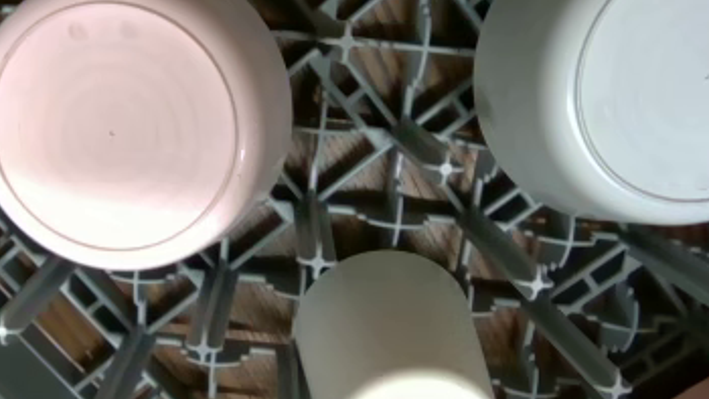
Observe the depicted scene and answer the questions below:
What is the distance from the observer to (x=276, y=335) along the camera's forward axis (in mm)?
322

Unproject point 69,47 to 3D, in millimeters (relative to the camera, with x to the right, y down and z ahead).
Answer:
(-87, -47, 194)

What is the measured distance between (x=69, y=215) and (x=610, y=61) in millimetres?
178

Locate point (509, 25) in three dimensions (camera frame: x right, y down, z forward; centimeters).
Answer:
(5.2, -6.0, 24.0)

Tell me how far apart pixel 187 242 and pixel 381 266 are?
88mm

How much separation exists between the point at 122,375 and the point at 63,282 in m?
0.05

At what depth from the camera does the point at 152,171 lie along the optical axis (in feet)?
0.67

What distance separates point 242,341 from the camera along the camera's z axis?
0.32m

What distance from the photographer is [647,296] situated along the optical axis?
327mm

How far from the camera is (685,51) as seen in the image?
0.22 metres

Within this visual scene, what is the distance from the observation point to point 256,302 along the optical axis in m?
0.32

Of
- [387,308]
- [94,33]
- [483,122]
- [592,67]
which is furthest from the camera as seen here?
[483,122]

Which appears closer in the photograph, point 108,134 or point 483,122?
point 108,134

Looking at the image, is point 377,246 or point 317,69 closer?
point 317,69

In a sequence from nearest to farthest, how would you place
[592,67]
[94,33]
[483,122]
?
[94,33]
[592,67]
[483,122]

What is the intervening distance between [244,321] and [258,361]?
2.2cm

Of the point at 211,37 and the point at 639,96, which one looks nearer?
the point at 211,37

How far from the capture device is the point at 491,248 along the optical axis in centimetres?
28.6

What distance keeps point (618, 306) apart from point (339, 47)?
17.6 cm

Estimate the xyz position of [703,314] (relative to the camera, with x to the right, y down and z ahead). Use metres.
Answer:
(0.156, 0.053, 0.320)

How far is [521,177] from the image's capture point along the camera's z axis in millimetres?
262

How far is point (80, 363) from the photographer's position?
1.031ft

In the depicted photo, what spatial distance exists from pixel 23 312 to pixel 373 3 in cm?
18.7
